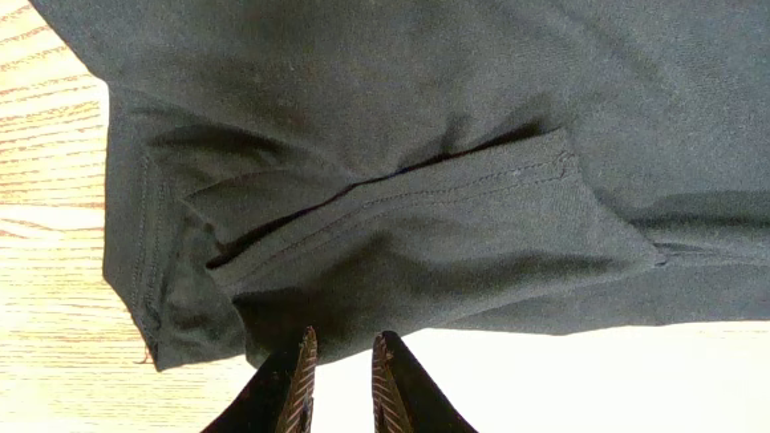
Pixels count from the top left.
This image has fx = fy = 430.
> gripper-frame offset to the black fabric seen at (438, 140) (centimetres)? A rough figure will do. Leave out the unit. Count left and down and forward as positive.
(-4, -2, 9)
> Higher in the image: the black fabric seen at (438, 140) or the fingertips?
the black fabric seen at (438, 140)
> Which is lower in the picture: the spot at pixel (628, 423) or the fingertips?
the spot at pixel (628, 423)
